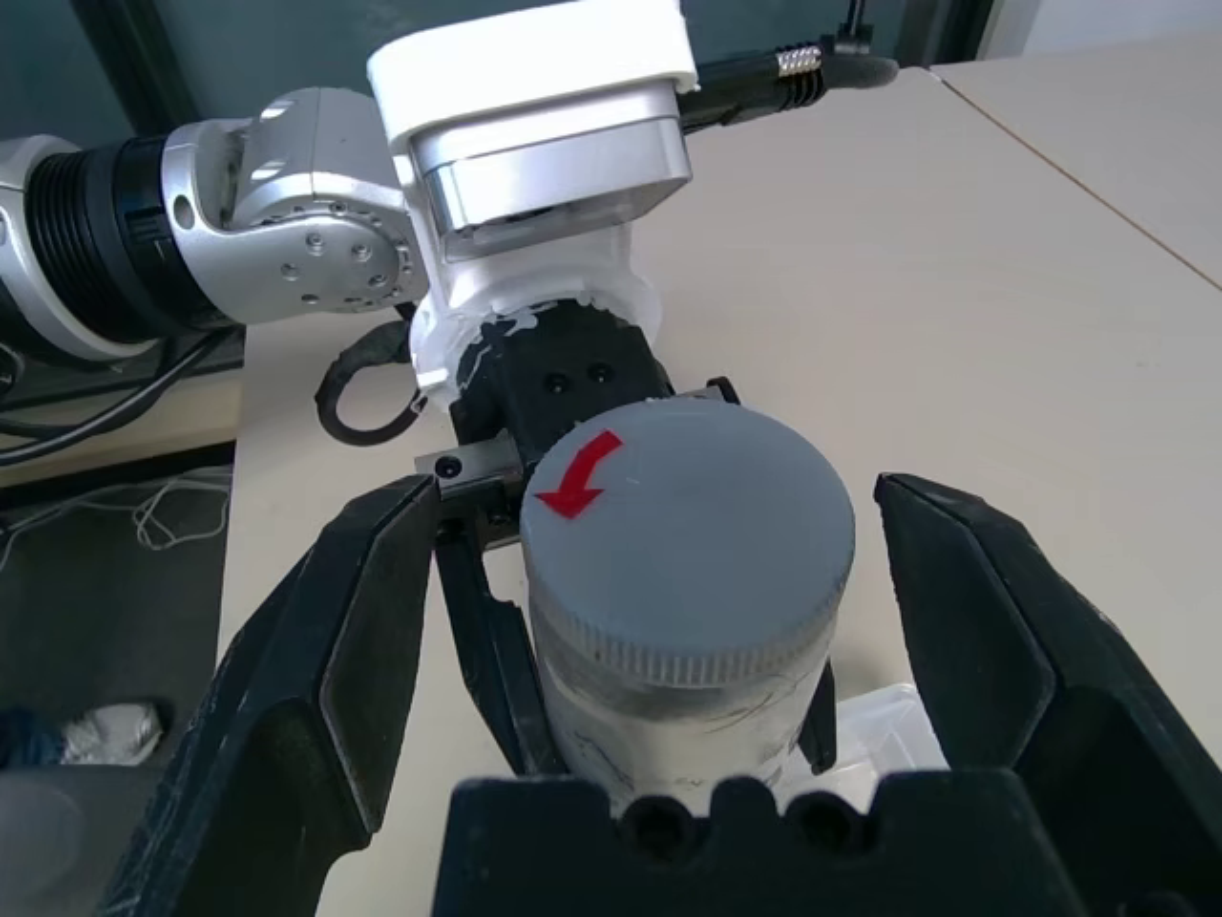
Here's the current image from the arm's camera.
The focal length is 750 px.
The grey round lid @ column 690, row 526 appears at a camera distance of 10.9 cm.
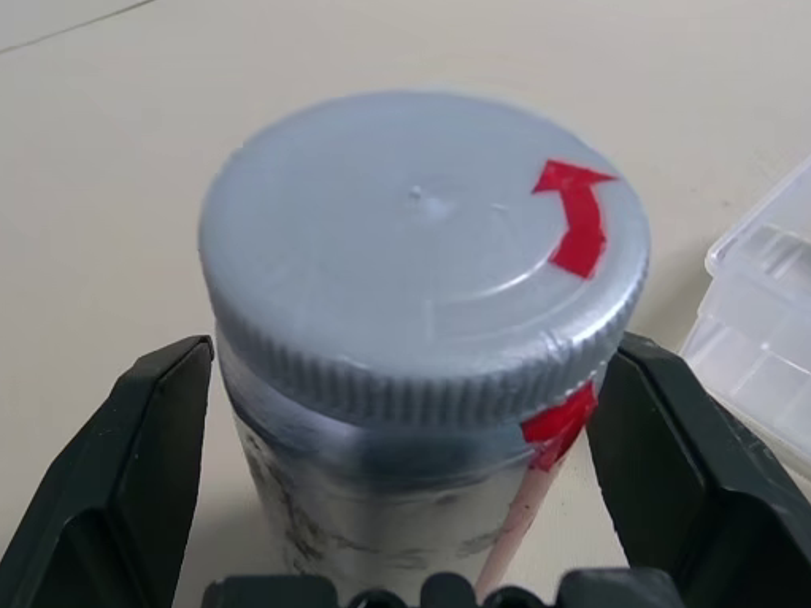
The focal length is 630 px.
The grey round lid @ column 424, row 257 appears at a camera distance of 6.1 cm.
